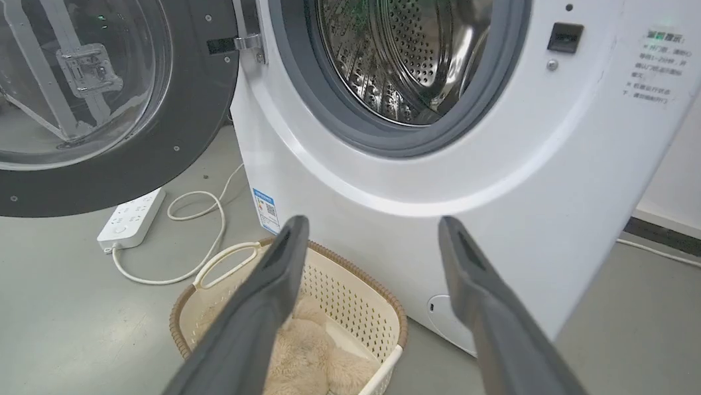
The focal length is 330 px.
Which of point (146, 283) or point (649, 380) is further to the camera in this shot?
point (146, 283)

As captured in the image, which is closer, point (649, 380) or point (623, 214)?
point (623, 214)

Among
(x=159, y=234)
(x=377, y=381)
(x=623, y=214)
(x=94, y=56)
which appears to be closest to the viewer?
(x=623, y=214)

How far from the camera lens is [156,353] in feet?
1.830

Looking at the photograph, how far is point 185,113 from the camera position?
0.478m

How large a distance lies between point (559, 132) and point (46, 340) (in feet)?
2.838

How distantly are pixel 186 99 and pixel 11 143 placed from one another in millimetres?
207

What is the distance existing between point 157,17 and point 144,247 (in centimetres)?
56.3

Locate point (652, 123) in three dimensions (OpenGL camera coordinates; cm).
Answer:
(22.2, 5.5, -22.6)

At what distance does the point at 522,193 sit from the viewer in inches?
12.44

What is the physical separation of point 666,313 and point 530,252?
0.480 metres

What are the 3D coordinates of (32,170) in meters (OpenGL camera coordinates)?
(-0.388, 0.033, -0.400)

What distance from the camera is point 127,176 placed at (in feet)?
1.554

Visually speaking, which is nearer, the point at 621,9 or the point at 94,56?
the point at 621,9

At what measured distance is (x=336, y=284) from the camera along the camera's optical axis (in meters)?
0.531

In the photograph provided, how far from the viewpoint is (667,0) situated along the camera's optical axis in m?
0.193

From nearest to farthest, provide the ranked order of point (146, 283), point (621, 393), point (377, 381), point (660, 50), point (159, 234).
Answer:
point (660, 50) → point (377, 381) → point (621, 393) → point (146, 283) → point (159, 234)

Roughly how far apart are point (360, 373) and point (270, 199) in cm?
37.3

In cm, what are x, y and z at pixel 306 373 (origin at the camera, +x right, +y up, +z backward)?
(-5.8, -23.2, -42.5)

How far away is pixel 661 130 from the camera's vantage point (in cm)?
22.3

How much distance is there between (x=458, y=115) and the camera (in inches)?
13.49

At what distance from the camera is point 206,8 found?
435mm

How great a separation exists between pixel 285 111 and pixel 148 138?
0.198 meters
